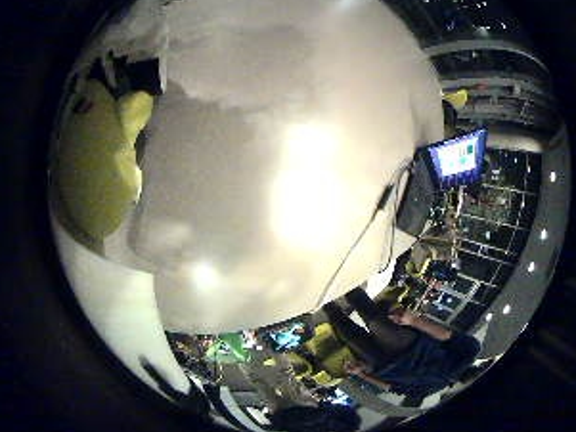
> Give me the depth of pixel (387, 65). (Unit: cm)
15.9 cm
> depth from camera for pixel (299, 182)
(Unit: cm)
18.2 cm
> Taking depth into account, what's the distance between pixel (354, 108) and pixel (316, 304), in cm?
39.6 cm
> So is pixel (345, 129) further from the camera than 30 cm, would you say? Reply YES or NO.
NO
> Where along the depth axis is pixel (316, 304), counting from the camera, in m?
0.301 m
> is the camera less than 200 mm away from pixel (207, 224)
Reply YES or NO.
YES
